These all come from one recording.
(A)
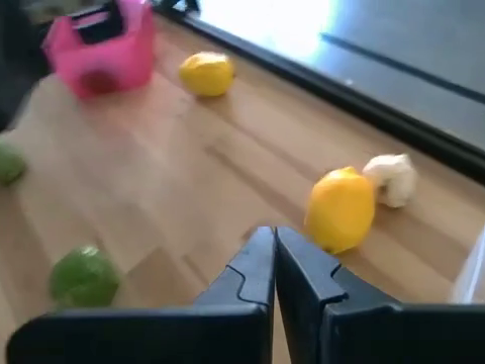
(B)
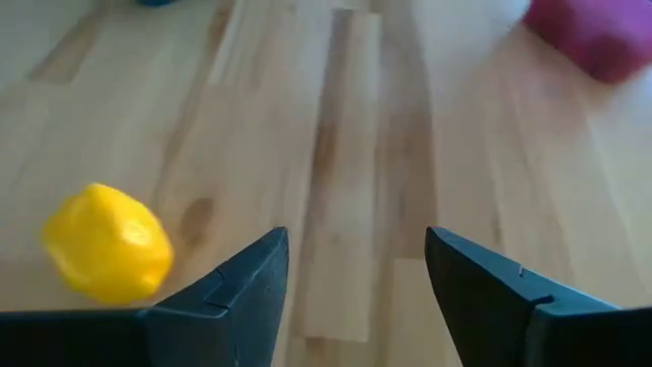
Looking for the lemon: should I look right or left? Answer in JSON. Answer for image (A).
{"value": "right"}

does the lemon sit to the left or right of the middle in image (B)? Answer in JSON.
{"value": "left"}

